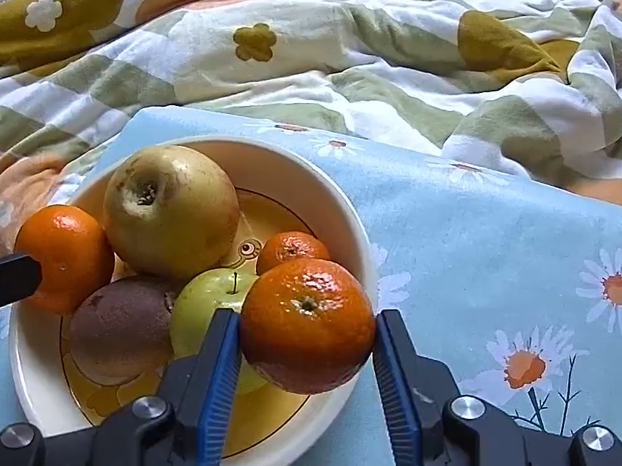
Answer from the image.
Input: Does the mandarin measure less than 0.92 in from side to side?
[A] Yes [B] No
Output: B
Input: Find the real distance, not the image one, between the mandarin @ [307, 326] and the bowl @ [354, 229].
[A] 2 in [B] 3 in [C] 6 in [D] 4 in
Output: D
Input: Please compare the mandarin and the blue tablecloth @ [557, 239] and say which is nearer to the camera.
[A] the blue tablecloth [B] the mandarin
Output: B
Input: Where along the depth axis is the bowl, counting from the camera?
[A] 2 in [B] 8 in [C] 17 in [D] 4 in
Output: B
